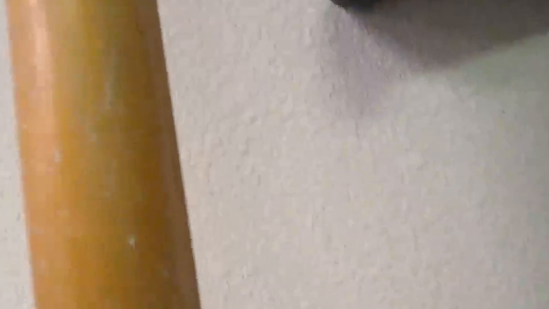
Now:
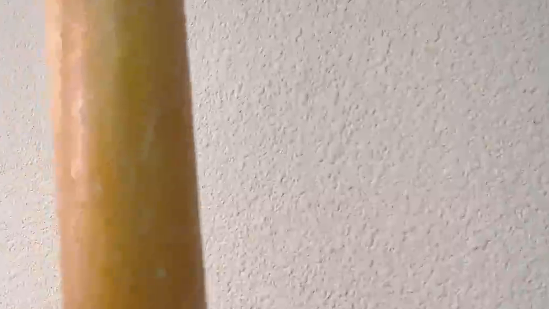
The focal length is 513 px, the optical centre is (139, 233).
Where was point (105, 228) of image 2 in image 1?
moved
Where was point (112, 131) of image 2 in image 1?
moved
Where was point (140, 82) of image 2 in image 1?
moved
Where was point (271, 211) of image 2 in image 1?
out of view
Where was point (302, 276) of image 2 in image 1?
out of view
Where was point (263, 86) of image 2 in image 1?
out of view
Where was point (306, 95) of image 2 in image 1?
out of view
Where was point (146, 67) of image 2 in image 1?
moved
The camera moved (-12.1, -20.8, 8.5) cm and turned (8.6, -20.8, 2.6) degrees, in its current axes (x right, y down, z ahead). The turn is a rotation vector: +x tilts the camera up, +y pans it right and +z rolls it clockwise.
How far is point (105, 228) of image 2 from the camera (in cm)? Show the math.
In image 1: it moved, so can't triangulate
Depth by eye: about 7.9 cm
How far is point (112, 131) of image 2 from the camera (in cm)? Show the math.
In image 1: it moved, so can't triangulate
Depth by eye: about 8.0 cm
